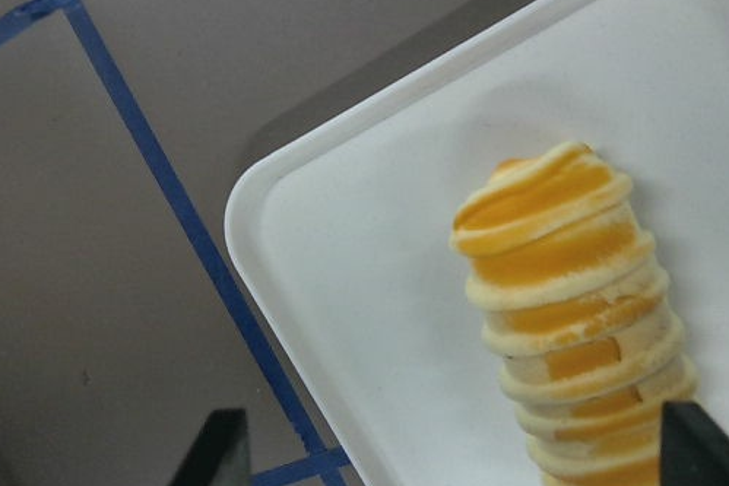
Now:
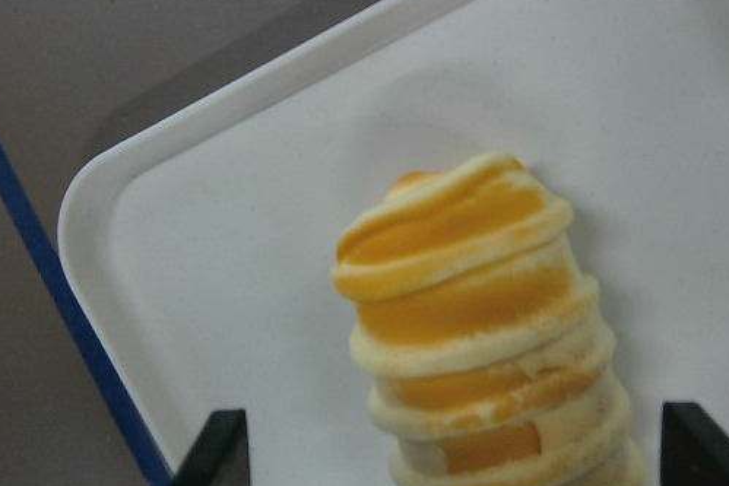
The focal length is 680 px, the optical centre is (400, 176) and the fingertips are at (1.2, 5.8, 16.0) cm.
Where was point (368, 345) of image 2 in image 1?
[485, 289]
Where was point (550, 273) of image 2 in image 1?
[619, 227]
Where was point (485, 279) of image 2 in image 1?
[573, 233]
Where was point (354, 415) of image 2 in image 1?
[462, 353]
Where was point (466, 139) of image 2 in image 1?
[545, 132]
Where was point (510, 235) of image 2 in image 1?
[589, 200]
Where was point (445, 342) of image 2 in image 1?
[546, 280]
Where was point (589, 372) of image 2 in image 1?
[653, 297]
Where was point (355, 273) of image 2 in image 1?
[474, 235]
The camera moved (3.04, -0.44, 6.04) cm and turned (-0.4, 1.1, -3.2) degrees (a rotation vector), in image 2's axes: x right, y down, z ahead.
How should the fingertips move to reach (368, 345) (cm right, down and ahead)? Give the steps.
Match in image 1: (485, 289)
Lens distortion: small
Corrected for the turn = (485, 289) rotated by (0.4, -1.1, 3.2) degrees = (465, 288)
Shift in x = 465 − 368 = 97 px
Pixels from centre = 465 − 400 = 65 px
Depth = (focal length × move right − pixels from centre × move ahead) / shift = (680 × 3.04 − 65 × 6.04) / 97 = (2067.2 − 392.6) / 97 = 1674.6 / 97 = 17.3 cm
Right of the camera = (x − centre x) × depth / focal length = (368 − 400) × 17.3 / 680 = -0.8 cm
Down from the camera = (y − centre y) × depth / focal length = (345 − 176) × 17.3 / 680 = 4.3 cm
Offset = (right, down, depth) − fingertips = (-0.8, 4.3, 17.3) − (1.2, 5.8, 16.0) = (-2.0, -1.5, 1.3) cm
If I closed now, would that point be between the fingertips? maybe
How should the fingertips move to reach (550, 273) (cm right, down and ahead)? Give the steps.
Match in image 1: (619, 227)
Lens distortion: small
Corrected for the turn = (619, 227) rotated by (0.4, -1.1, 3.2) degrees = (602, 234)
Shift in x = 602 − 550 = 52 px
Pixels from centre = 602 − 400 = 202 px
Depth = (focal length × move right − pixels from centre × move ahead) / shift = (680 × 3.04 − 202 × 6.04) / 52 = (2067.2 − 1220.08) / 52 = 847.12 / 52 = 16.3 cm
Right of the camera = (x − centre x) × depth / focal length = (550 − 400) × 16.3 / 680 = 3.6 cm
Down from the camera = (y − centre y) × depth / focal length = (273 − 176) × 16.3 / 680 = 2.3 cm
Offset = (right, down, depth) − fingertips = (3.6, 2.3, 16.3) − (1.2, 5.8, 16.0) = (2.4, -3.5, 0.3) cm
If I closed now, would that point be between the fingertips? no
